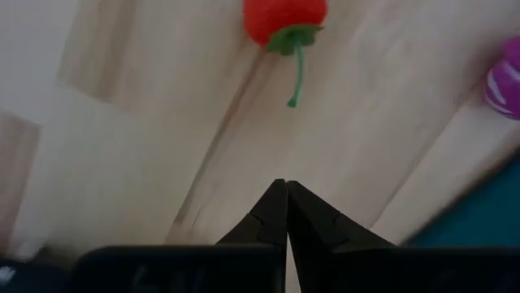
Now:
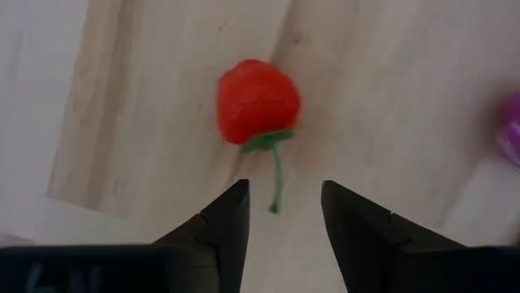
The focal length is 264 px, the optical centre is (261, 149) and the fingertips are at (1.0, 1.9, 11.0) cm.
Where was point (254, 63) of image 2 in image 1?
out of view
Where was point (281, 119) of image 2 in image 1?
[311, 17]
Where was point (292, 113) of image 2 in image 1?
[320, 15]
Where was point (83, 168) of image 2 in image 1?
[96, 57]
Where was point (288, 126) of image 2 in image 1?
[317, 23]
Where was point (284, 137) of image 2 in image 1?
[306, 41]
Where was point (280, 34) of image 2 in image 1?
out of view
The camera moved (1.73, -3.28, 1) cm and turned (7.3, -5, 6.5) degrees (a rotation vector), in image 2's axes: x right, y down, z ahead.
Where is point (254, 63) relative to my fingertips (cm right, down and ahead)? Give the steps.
In image 1: out of view, so can't triangulate
Depth ≈ 13.2 cm
Right of the camera = (x − centre x) × depth ÷ focal length = (254 − 261) × 13.2 ÷ 264 = -0.3 cm
Down from the camera = (y − centre y) × depth ÷ focal length = (63 − 149) × 13.2 ÷ 264 = -4.3 cm
From the fingertips = (right, down, depth) − fingertips = (-0.3, -4.3, 13.2) − (1.0, 1.9, 11.0) = (-1.3, -6.2, 2.2) cm
Between the fingers? no
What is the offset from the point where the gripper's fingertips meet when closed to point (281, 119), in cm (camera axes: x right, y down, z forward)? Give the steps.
In image 1: (311, 17)
Lens distortion: small
With the camera's turn undone = (311, 17) rotated by (-7.3, 5, -6.5) degrees = (319, 49)
Shift in y = 49 − 119 = -70 px
Pixels from centre = 49 − 149 = -100 px
Depth = (focal length × move down − pixels from centre × move ahead) ÷ shift = (264 × (-3.28) − (-100) × 1) ÷ (-70) = (-865.92 − (-100)) ÷ (-70) = -765.92 ÷ (-70) = 10.9 cm
Right of the camera = (x − centre x) × depth ÷ focal length = (281 − 261) × 10.9 ÷ 264 = 0.8 cm
Down from the camera = (y − centre y) × depth ÷ focal length = (119 − 149) × 10.9 ÷ 264 = -1.2 cm
From the fingertips = (right, down, depth) − fingertips = (0.8, -1.2, 10.9) − (1.0, 1.9, 11.0) = (-0.2, -3.1, -0.1) cm
Between the fingers? no
